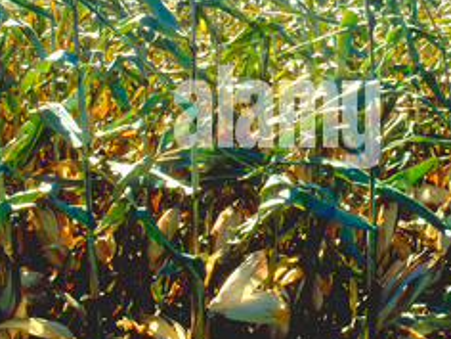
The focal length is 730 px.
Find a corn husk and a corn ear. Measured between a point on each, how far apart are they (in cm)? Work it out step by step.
Corn husk: at (406, 286), depth ≈ 209.4 cm
Corn ear: at (251, 295), depth ≈ 204.9 cm
Offset in the image plane ≈ 44.5 cm
Depth offset = 209.4 - 204.9 = 4.5 cm
Straight-line distance = sqrt(offset in the image plane^2 + depth offset^2) = sqrt(44.5^2 + 4.5^2) = 44.7 cm
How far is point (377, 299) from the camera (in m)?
2.088
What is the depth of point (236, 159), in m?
2.075
